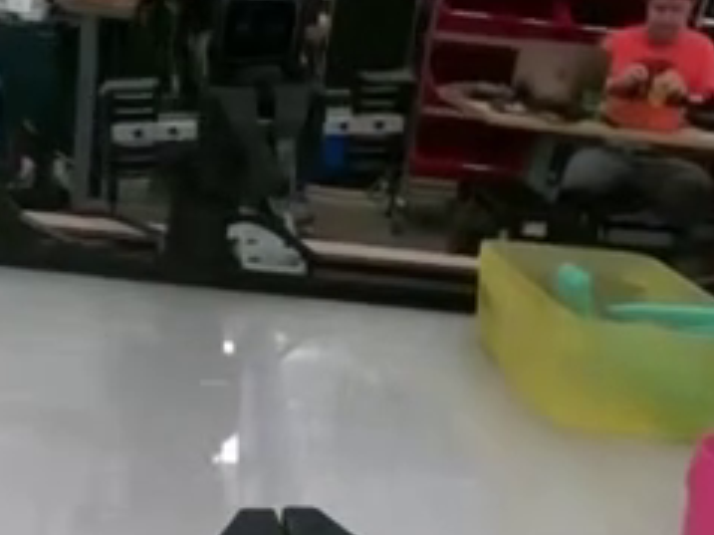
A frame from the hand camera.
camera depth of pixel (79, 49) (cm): 280
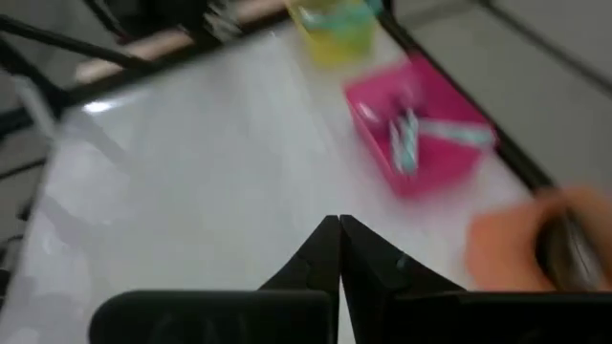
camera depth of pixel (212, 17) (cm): 70
